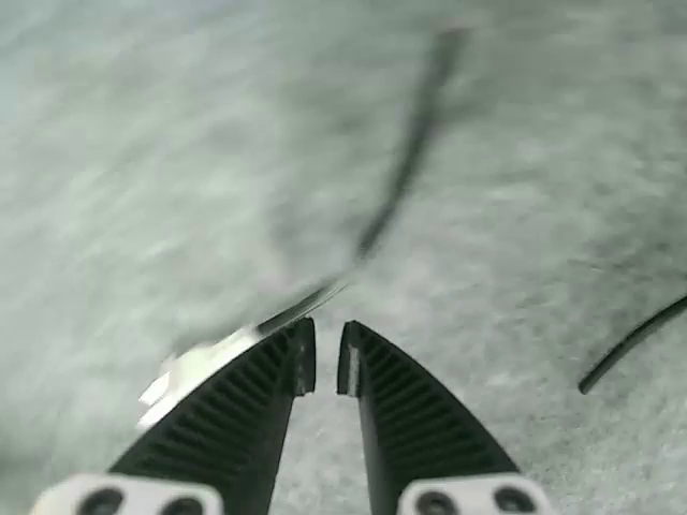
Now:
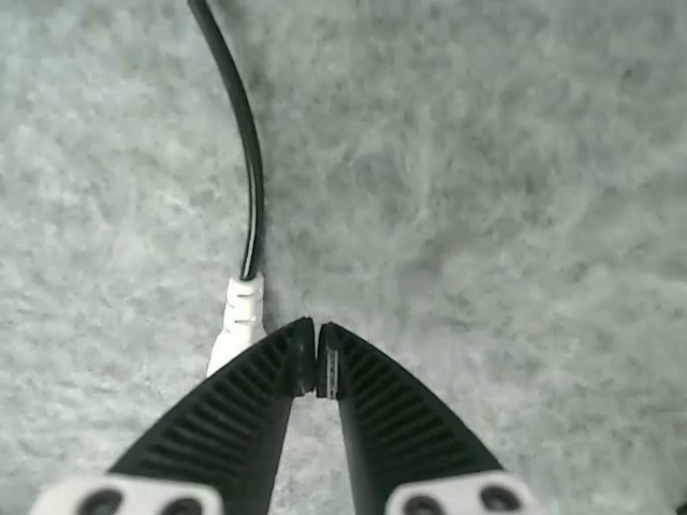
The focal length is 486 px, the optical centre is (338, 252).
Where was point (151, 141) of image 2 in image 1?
[52, 134]
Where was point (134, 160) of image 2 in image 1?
[44, 151]
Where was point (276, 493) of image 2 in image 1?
hidden
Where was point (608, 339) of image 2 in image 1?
[457, 237]
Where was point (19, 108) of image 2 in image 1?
out of view
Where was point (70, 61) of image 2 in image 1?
out of view
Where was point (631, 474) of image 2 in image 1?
[523, 352]
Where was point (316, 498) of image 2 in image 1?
hidden
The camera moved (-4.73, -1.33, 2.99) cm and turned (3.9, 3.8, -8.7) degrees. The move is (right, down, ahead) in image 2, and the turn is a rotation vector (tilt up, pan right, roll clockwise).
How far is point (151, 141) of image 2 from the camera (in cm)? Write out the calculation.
Same point in image 1: (52, 134)
Lens distortion: small
Without the rotation = (52, 134) rotated by (-3.9, -3.8, 8.7) degrees = (32, 119)
Disparity in x = 32 - 151 = -119 px
Pixels from centre = 32 - 338 = -306 px
Depth = (focal length * move right - pixels from centre * move ahead) / disparity = (486 * (-4.73) - (-306) * 2.99) / (-119) = (-2298.78 - (-914.94)) / (-119) = -1383.84 / (-119) = 11.6 cm
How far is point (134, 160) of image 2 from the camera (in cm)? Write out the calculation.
Same point in image 1: (44, 151)
Lens distortion: small
Without the rotation = (44, 151) rotated by (-3.9, -3.8, 8.7) degrees = (20, 135)
Disparity in x = 20 - 134 = -114 px
Pixels from centre = 20 - 338 = -318 px
Depth = (focal length * move right - pixels from centre * move ahead) / disparity = (486 * (-4.73) - (-318) * 2.99) / (-114) = (-2298.78 - (-950.82)) / (-114) = -1347.96 / (-114) = 11.8 cm
